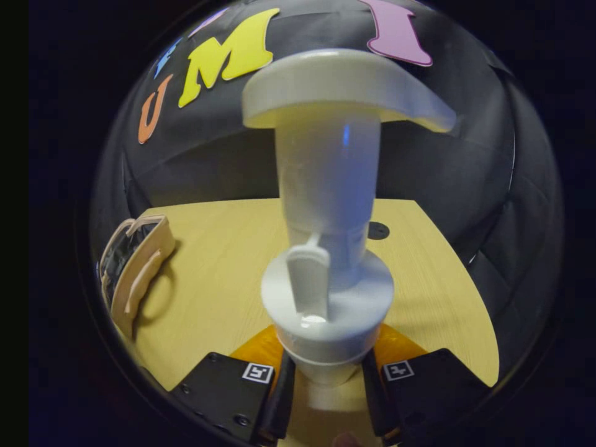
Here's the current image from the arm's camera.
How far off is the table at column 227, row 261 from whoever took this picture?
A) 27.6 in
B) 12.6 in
B) 12.6 in
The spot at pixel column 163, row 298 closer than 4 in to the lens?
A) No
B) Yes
A) No
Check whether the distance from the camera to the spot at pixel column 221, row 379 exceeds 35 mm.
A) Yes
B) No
A) Yes
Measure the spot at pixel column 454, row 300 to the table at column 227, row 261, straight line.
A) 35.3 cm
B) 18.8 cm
A) 35.3 cm
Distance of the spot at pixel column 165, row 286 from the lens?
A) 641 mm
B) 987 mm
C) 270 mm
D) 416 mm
C) 270 mm
